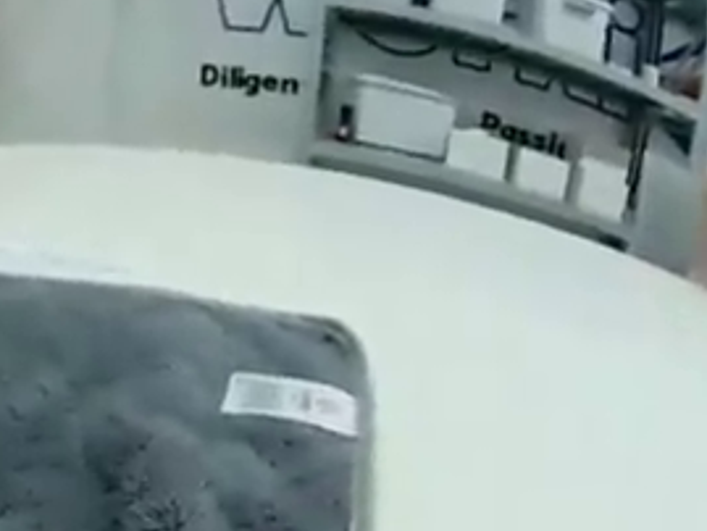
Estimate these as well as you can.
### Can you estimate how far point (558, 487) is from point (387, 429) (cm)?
approx. 7.9 cm

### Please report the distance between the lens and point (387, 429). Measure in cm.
approx. 22.2 cm

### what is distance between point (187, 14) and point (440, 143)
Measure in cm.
approx. 130.1 cm

